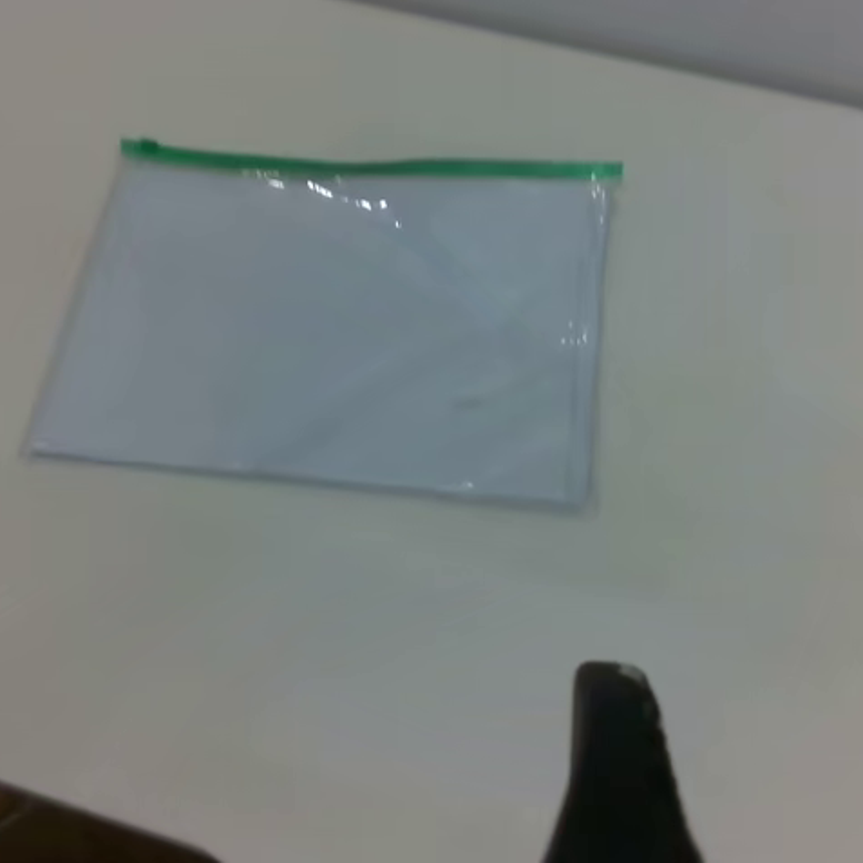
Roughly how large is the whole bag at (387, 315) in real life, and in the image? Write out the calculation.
Real size ≈ 31.7 cm
Edge pixels: (79, 285), (599, 337)
Size in pixels = √((599 - 79)² + (337 - 285)²) = 523 px
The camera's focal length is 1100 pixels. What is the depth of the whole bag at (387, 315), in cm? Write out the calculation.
Depth = focal length × real size / size in pixels = 1100 × 31.7 / 523 = 66.7 cm
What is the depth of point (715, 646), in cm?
55.7
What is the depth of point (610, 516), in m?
0.594
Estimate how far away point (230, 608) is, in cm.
57.0
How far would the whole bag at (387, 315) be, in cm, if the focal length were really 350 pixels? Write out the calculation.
Depth = focal length × real size / size in pixels = 350 × 31.7 / 523 = 21.2 cm
